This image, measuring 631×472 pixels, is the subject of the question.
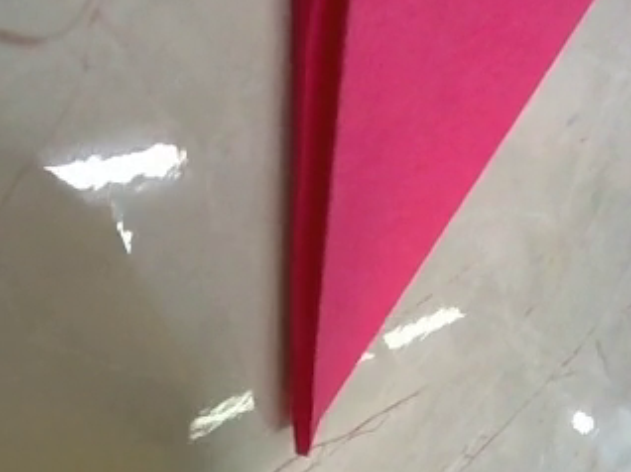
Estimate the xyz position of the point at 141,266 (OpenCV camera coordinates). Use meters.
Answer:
(-0.017, 0.003, 0.075)

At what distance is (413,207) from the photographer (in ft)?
0.324

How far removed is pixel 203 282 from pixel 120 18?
0.096ft

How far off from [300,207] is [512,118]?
0.123 ft

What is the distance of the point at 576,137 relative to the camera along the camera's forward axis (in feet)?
0.400

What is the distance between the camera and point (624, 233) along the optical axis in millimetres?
148

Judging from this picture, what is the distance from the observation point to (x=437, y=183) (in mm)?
100

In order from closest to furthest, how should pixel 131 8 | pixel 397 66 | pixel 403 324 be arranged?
1. pixel 131 8
2. pixel 397 66
3. pixel 403 324

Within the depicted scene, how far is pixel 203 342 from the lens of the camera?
85 millimetres

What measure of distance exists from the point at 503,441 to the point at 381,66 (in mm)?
91

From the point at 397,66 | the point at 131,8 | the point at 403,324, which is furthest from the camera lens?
the point at 403,324

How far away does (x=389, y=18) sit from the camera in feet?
0.273

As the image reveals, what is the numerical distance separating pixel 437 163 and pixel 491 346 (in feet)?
0.146

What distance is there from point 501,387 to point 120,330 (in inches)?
3.32

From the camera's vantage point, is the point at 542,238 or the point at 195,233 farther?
the point at 542,238

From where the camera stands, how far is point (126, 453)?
0.273 ft

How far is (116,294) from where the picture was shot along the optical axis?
2.92 inches

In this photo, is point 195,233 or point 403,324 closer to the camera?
point 195,233

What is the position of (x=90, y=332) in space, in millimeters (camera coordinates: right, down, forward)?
(-22, 9, 74)

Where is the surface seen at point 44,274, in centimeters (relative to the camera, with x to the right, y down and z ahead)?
(-2.4, 0.3, 6.8)

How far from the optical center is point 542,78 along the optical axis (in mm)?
108

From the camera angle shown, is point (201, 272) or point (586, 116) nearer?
point (201, 272)

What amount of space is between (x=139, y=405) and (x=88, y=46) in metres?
0.039
